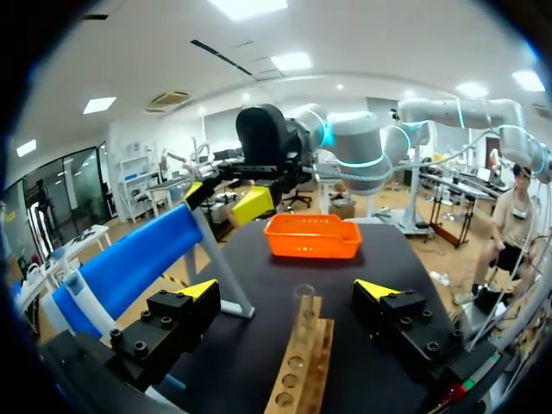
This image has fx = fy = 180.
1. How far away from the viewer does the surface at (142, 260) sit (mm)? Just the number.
174
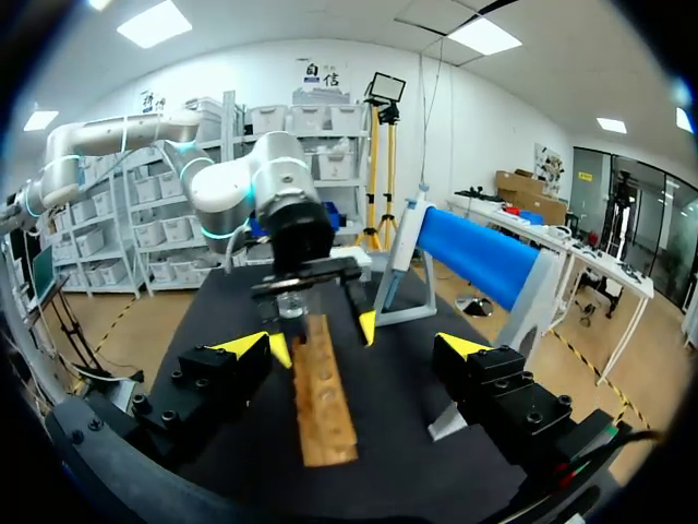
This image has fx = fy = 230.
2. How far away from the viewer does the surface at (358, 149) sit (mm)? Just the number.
2141
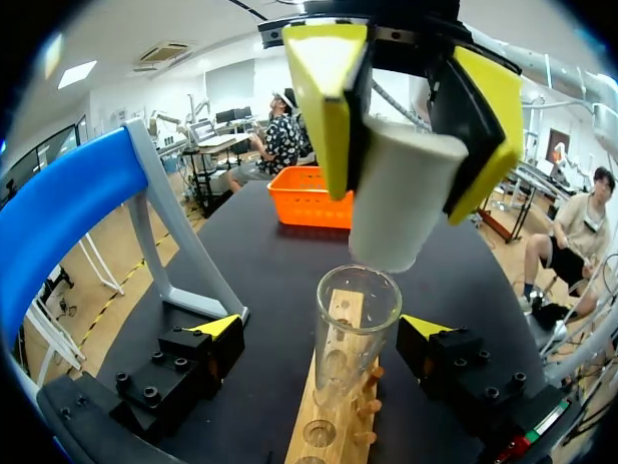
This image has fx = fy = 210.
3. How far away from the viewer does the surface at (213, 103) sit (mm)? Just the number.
4773
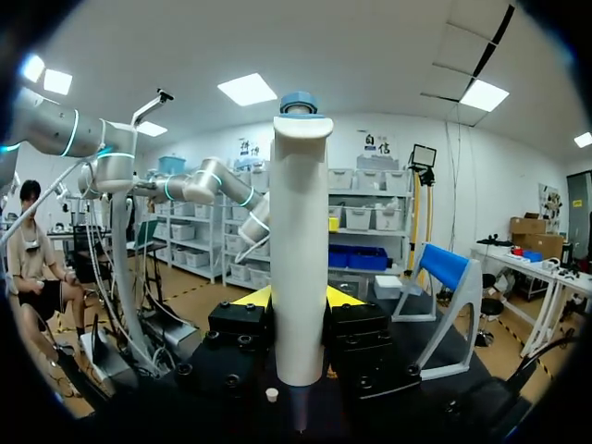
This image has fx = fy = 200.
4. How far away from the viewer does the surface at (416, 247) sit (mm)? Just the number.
2251
